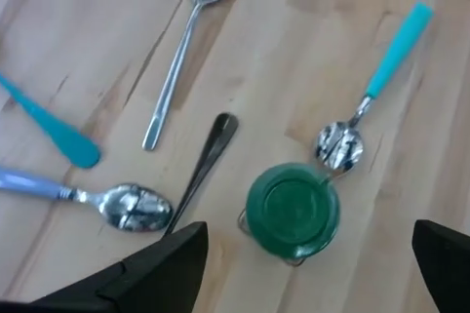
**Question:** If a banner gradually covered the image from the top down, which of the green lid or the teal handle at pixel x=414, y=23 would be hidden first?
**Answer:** the teal handle

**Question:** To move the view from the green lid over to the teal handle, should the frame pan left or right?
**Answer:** right

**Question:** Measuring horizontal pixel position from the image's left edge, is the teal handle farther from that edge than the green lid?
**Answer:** yes

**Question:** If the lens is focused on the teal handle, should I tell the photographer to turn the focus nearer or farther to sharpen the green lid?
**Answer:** nearer

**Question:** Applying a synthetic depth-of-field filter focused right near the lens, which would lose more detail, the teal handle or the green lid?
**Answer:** the teal handle

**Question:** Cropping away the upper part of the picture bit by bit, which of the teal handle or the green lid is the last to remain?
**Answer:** the green lid

